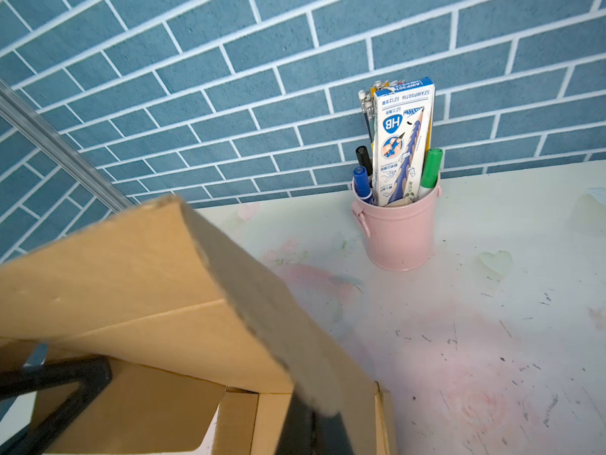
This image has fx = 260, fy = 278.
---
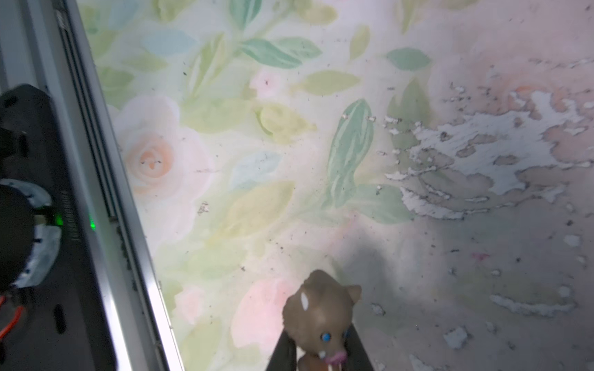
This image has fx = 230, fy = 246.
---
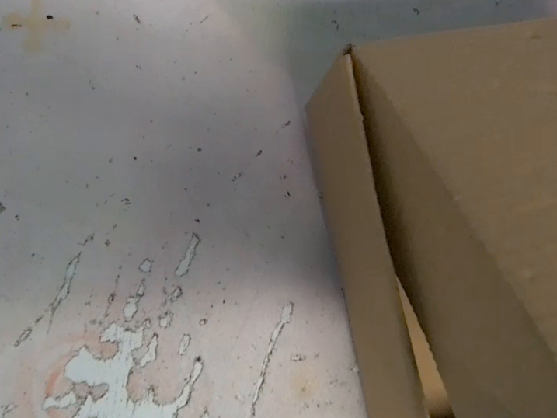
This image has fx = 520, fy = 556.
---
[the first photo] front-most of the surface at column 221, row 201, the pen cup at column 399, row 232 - The pen cup at column 399, row 232
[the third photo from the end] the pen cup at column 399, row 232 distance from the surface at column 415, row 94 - 133 mm
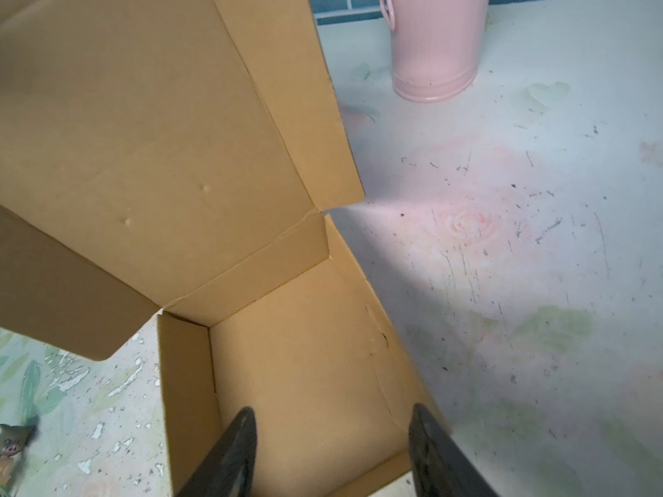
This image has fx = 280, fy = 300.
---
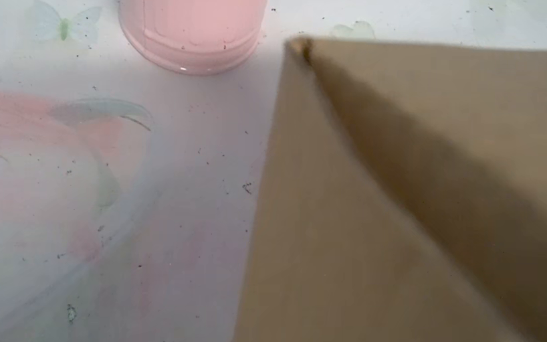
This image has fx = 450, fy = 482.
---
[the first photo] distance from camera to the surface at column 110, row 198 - 632 mm
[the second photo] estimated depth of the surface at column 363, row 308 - 122 mm
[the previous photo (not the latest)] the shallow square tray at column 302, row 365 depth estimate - 220 mm
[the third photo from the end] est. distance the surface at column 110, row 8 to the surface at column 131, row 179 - 70 mm
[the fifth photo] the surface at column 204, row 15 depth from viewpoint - 255 mm
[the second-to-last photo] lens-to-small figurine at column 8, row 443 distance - 239 mm
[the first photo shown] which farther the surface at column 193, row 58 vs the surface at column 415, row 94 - The surface at column 193, row 58
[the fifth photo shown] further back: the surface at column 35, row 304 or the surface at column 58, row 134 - The surface at column 58, row 134
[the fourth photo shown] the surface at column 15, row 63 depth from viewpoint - 119 mm
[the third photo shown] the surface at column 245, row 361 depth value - 213 mm
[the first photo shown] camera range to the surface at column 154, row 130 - 495 mm
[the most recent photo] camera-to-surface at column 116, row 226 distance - 230 mm
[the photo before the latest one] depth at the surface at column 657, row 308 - 184 mm
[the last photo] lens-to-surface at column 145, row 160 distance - 253 mm
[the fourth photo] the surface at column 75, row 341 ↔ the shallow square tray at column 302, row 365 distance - 147 mm
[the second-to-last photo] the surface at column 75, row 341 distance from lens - 165 mm
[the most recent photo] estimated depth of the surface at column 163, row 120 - 268 mm
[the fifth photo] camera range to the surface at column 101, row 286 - 214 mm
